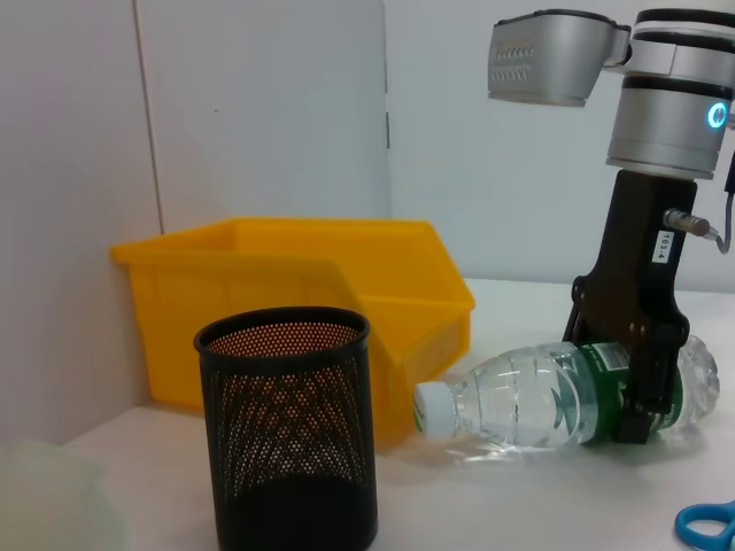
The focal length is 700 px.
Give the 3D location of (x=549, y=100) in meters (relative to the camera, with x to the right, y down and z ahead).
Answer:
(0.094, -0.088, 0.348)

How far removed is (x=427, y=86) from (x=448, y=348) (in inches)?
17.46

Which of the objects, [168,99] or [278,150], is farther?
[278,150]

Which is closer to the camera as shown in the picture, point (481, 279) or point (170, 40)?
point (170, 40)

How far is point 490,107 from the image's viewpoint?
0.791 metres

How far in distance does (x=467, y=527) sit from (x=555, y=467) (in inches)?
3.04

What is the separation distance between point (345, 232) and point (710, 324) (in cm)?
33.6

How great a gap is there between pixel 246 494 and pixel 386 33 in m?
0.652

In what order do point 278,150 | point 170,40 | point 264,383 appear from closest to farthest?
point 264,383 → point 170,40 → point 278,150

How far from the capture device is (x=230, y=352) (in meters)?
0.343

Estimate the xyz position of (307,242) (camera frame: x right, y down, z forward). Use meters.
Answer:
(-0.041, -0.028, 0.551)

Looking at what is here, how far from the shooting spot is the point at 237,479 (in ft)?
1.005

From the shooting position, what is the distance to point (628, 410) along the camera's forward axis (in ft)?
1.246

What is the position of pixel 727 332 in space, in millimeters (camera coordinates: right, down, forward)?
(308, 45, 592)

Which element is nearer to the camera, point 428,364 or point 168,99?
point 428,364

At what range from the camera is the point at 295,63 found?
671mm

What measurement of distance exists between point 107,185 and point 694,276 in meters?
0.579

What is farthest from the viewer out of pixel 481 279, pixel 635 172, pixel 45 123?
pixel 481 279

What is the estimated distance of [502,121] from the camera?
2.585 ft

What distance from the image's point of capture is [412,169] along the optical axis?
0.849 metres

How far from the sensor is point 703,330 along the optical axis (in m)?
0.602

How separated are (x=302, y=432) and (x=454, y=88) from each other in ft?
1.953

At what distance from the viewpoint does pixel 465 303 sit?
491 mm
